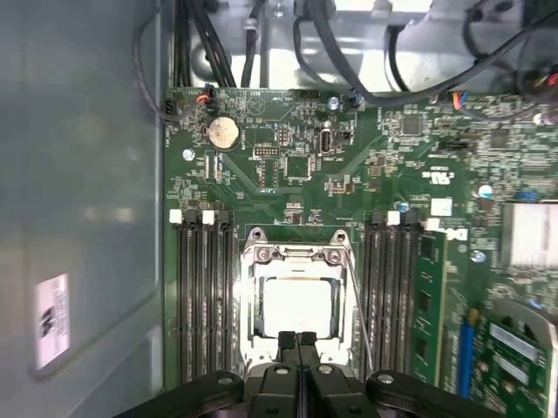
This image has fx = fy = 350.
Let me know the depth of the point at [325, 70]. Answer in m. 0.238 metres
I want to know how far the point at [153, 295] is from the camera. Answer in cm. 22.2 centimetres
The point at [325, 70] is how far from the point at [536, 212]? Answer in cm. 16.8 centimetres
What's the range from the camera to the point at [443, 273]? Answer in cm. 20.0 centimetres
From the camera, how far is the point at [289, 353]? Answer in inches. 5.3 inches
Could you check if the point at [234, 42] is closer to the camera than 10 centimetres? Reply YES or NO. NO
